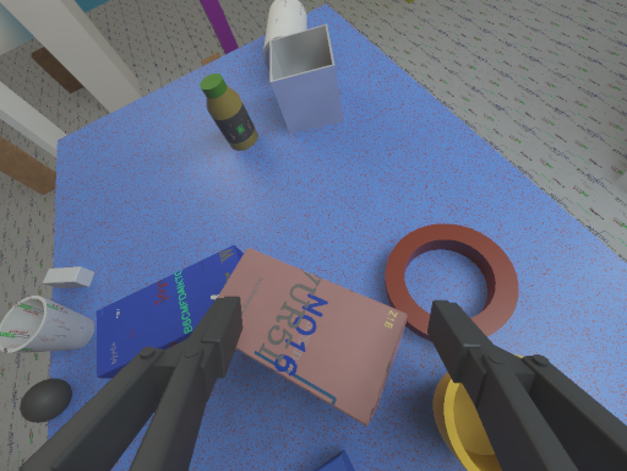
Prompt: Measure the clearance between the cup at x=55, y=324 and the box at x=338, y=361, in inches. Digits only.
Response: 8.7

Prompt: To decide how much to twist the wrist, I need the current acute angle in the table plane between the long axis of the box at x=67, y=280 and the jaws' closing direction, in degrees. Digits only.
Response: 1

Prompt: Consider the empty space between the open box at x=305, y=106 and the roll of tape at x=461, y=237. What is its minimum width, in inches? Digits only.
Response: 8.1

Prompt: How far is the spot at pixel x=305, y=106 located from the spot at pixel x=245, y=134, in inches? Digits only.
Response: 3.7

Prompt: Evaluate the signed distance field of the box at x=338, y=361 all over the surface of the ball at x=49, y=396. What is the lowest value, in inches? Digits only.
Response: 8.7

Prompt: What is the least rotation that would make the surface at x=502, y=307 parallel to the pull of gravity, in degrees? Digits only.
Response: 90

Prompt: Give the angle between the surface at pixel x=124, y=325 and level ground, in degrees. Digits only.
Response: 0

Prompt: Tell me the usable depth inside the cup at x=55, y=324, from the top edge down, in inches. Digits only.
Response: 2.5

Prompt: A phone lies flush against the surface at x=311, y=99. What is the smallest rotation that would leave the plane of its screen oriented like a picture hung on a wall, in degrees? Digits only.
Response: 0

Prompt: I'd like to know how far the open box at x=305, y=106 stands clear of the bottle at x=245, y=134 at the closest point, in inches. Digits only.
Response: 1.9

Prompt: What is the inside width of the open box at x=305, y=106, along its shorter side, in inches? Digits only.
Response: 2.9

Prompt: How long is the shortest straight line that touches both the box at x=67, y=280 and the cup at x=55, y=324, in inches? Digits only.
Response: 1.5

